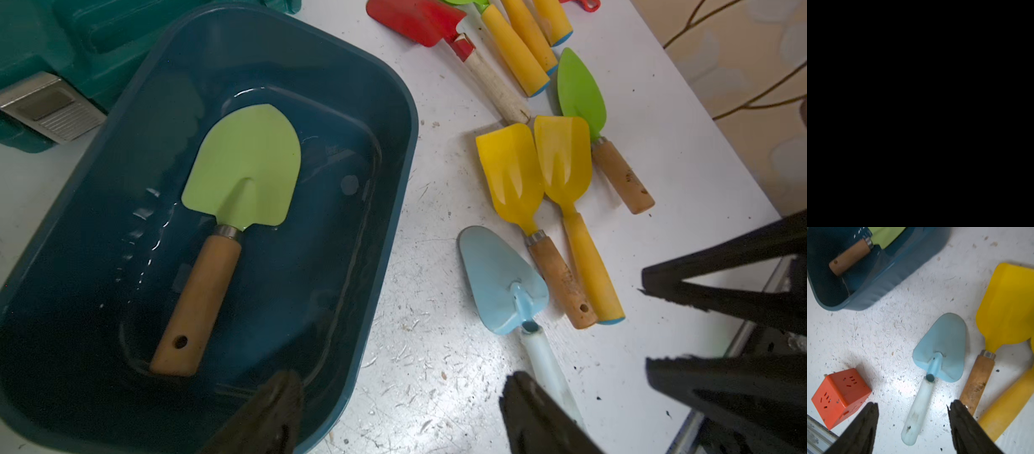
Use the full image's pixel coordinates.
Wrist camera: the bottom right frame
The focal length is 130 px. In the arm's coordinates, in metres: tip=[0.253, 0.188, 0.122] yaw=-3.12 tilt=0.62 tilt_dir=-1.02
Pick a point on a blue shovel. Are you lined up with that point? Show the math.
Blue shovel: pixel (939, 344)
Spot straight below the gripper: (933, 378)
Offset right in the picture ≈ 0.009 m
Offset up in the picture ≈ 0.044 m
Picture right, in the arm's axes = (cos(yaw), sin(yaw)) = (cos(-3.12), sin(-3.12)) = (-1.000, -0.022)
Picture up, in the arm's axes = (-sin(yaw), cos(yaw)) = (0.022, -1.000)
Move = offset right × picture right + offset up × picture up = 0.009 × (-1.000, -0.022) + 0.044 × (0.022, -1.000) = (-0.008, -0.044) m
New position = tip + move = (0.253, 0.188) + (-0.008, -0.044) = (0.245, 0.144) m
Length of the move = √((-0.008)² + (-0.044)²) = 0.045 m
Lined up (within 0.02 m)? 0.045 ≥ 0.02, so no
